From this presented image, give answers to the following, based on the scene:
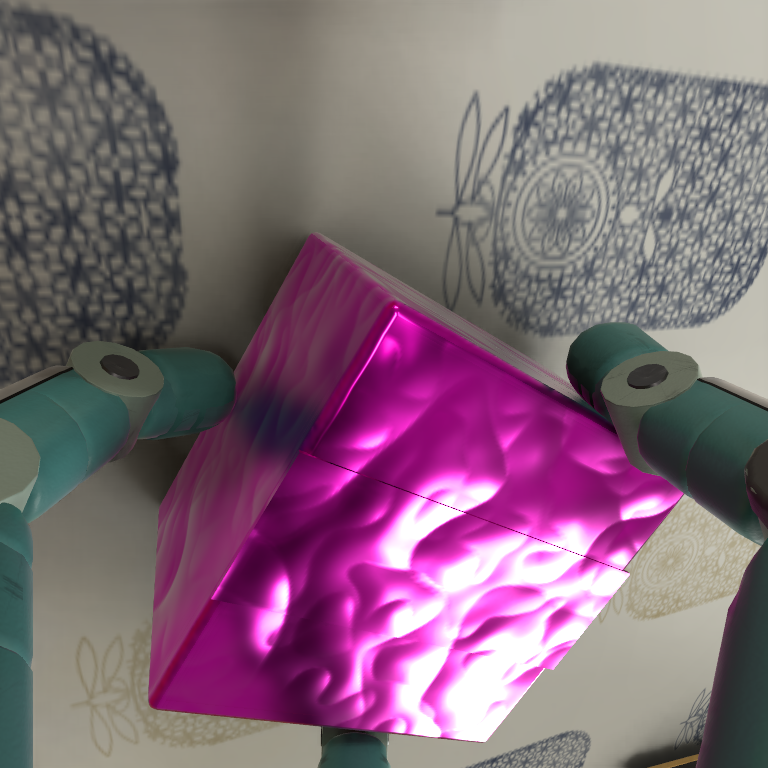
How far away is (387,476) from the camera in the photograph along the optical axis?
9.3 cm

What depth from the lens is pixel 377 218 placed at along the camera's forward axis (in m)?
0.136

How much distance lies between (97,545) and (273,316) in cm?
8.0

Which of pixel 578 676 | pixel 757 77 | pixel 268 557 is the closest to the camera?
pixel 268 557

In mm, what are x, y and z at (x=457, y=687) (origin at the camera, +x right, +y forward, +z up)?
(16, 124, -68)

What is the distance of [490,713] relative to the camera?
0.132 metres

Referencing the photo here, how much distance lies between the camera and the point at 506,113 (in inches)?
5.36

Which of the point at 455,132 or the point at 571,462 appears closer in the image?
the point at 571,462

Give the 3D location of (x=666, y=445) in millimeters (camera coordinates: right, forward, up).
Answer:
(44, 86, -10)

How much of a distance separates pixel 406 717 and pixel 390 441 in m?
0.072

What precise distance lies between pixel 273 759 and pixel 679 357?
20.8 centimetres

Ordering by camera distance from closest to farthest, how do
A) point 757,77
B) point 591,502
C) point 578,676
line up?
1. point 591,502
2. point 757,77
3. point 578,676

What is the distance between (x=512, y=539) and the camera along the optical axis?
0.355 ft

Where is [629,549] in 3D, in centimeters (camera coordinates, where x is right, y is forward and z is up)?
(5.4, 12.3, -3.6)

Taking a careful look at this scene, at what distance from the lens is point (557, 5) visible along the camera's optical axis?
129 millimetres

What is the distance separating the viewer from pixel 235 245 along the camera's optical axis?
128 millimetres

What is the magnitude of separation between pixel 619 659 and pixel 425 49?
0.895 ft

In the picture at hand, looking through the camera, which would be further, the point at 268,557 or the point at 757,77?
the point at 757,77

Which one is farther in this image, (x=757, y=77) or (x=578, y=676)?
(x=578, y=676)

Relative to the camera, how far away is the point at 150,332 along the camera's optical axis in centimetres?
12.9

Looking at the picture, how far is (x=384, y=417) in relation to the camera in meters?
0.088

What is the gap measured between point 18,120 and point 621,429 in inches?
4.94

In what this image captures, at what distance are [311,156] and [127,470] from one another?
0.295 ft
